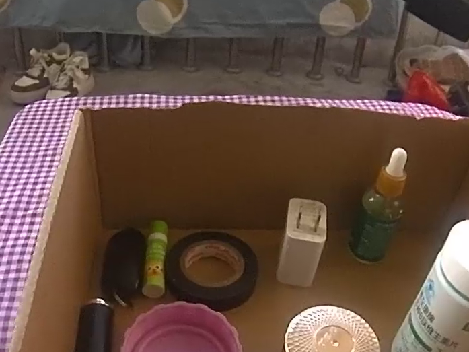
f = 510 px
- Which side of the white charger located at (301, 243) is the inner side, facing the pink lid located at (180, 350), in the image, right or left?
- Left.
- Turn this picture upside down. Is the white charger located at (301, 243) then on the right or left of the pink lid located at (180, 350)?
- Left.
